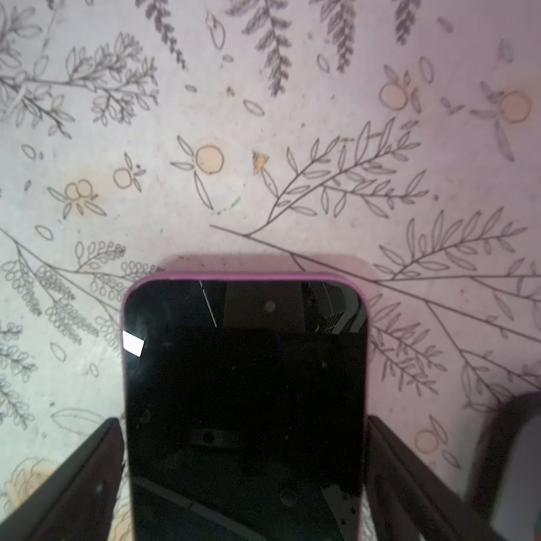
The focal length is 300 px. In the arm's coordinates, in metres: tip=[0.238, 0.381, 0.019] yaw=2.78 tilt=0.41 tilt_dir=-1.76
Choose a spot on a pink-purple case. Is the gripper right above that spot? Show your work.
Pink-purple case: pixel (245, 365)
Spot straight below the gripper: (237, 436)
Offset right in the image ≈ 0.003 m
Offset up in the image ≈ 0.023 m
Image right, in the arm's axes = (cos(yaw), sin(yaw)) = (cos(2.78), sin(2.78)) = (-0.935, 0.354)
Image up, in the arm's axes = (-sin(yaw), cos(yaw)) = (-0.354, -0.935)
Move = offset right × image right + offset up × image up = 0.003 × (-0.935, 0.354) + 0.023 × (-0.354, -0.935) = (-0.011, -0.020) m
Goal = tip + move = (0.238, 0.381) + (-0.011, -0.020) = (0.227, 0.361) m
Distance to move = √((-0.011)² + (-0.020)²) = 0.023 m
Lined up (within 0.02 m)? 0.023 ≥ 0.02, so no
